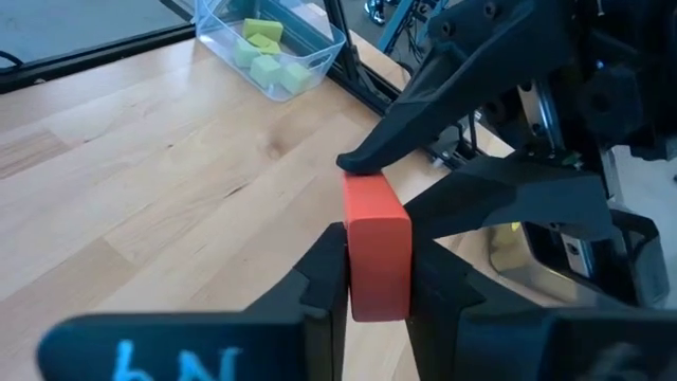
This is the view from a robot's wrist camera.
Q1. Confirm or deny: the green cube at 264,72 is wider than 73 mm. Return JSON.
A1. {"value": false}

Q2. Along the viewing direction, how far away is the green cube at 264,72 in mm? Return JSON.
A2. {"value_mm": 475}

